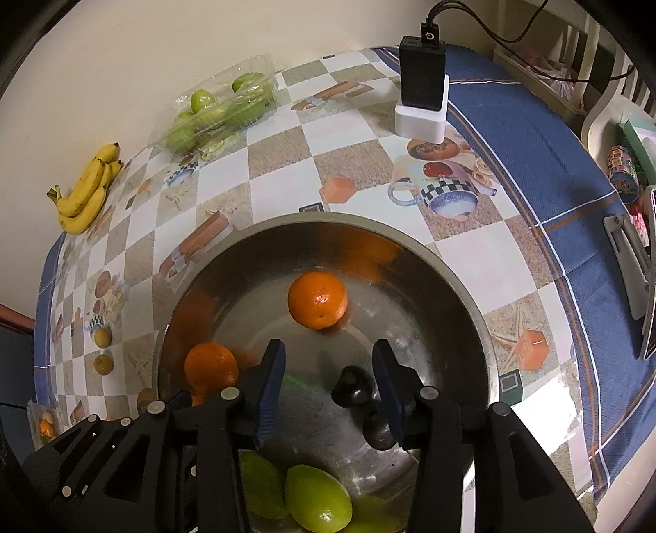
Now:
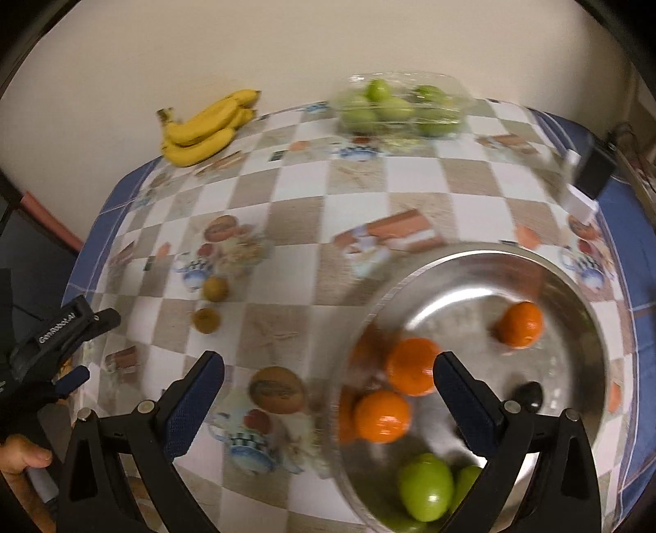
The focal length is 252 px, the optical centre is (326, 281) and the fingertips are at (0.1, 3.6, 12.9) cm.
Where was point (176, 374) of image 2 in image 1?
[103, 413]
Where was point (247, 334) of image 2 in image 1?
[127, 367]
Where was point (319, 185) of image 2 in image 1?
[152, 220]
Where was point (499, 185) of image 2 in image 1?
[309, 145]
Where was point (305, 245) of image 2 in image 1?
[145, 281]
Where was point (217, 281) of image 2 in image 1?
[101, 331]
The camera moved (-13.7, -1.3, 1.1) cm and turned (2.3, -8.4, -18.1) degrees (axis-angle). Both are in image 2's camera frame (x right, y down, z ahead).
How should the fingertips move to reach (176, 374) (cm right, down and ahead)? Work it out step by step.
In image 1: (103, 413)
Lens distortion: too large to triangulate
Estimated depth ≈ 21.8 cm
Right of the camera ≈ -15.9 cm
Down from the camera ≈ 9.8 cm
Offset = (right, down, depth) − fingertips = (-15.9, 9.8, 21.8) − (0.1, 3.6, 12.9) = (-16.0, 6.2, 8.9) cm
Between the fingers? no
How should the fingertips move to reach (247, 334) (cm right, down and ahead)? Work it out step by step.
In image 1: (127, 367)
Lens distortion: too large to triangulate
Estimated depth ≈ 21.9 cm
Right of the camera ≈ -7.3 cm
Down from the camera ≈ 4.8 cm
Offset = (right, down, depth) − fingertips = (-7.3, 4.8, 21.9) − (0.1, 3.6, 12.9) = (-7.4, 1.2, 9.0) cm
Between the fingers? no
